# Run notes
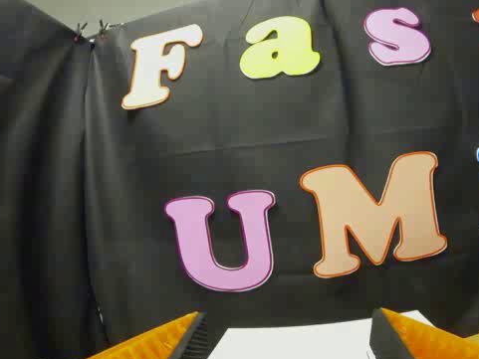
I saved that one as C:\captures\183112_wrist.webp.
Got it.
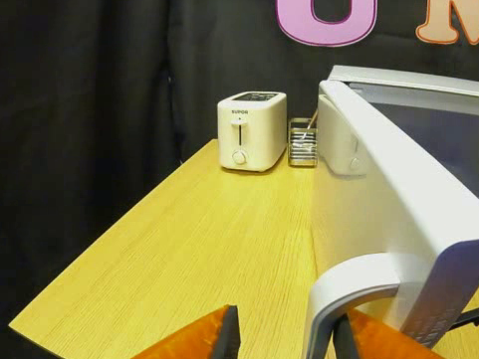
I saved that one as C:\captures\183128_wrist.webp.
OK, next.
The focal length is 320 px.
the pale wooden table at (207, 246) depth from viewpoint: 46.6 cm
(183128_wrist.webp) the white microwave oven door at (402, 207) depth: 11.3 cm
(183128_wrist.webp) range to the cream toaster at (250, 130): 66.2 cm
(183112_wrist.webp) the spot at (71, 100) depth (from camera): 93.1 cm
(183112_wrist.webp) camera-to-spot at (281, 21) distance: 87.5 cm
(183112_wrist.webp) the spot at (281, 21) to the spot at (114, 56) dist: 59.5 cm
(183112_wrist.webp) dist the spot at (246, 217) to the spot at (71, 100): 71.6 cm
